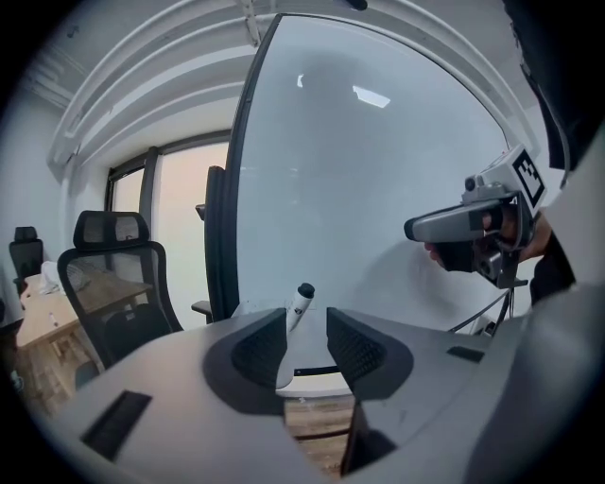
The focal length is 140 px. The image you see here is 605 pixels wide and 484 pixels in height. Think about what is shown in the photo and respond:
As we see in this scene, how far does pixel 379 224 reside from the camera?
0.610 feet

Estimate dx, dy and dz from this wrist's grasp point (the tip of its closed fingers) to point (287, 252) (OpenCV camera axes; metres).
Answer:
(-0.028, -0.037, 0.065)

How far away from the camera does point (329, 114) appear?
0.166 metres

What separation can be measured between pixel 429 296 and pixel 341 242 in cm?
21.6

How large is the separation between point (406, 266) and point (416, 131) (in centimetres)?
24.5

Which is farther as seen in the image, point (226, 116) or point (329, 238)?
point (226, 116)

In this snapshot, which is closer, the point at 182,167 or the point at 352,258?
the point at 352,258

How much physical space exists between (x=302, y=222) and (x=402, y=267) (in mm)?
170

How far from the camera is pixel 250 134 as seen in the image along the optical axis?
0.517 ft

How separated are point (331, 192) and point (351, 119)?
125 mm

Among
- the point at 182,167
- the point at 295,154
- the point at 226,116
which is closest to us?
the point at 295,154

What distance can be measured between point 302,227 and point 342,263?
0.071m

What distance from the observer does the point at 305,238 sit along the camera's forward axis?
17.6cm

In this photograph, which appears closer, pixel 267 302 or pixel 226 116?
pixel 267 302

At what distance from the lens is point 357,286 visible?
18.8 centimetres

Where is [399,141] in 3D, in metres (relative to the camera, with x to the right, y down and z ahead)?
(0.156, -0.163, 0.181)

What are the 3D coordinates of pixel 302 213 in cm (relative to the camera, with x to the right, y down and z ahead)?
(-0.3, -3.3, 17.4)

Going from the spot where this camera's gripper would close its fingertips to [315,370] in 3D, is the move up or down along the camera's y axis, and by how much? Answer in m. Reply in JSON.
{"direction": "down", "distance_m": 0.161}

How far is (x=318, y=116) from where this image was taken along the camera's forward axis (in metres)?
0.165

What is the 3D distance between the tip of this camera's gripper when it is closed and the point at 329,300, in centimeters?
8.4

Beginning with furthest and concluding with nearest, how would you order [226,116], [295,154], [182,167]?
[182,167], [226,116], [295,154]

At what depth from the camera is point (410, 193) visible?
0.620 ft

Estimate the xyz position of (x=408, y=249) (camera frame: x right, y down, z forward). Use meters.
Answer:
(0.164, 0.014, 0.194)

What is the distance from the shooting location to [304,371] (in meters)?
0.184

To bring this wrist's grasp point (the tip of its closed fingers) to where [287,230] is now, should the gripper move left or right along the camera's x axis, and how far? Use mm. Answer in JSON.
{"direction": "left", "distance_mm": 28}

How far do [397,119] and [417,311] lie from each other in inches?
13.64

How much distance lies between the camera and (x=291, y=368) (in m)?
0.182
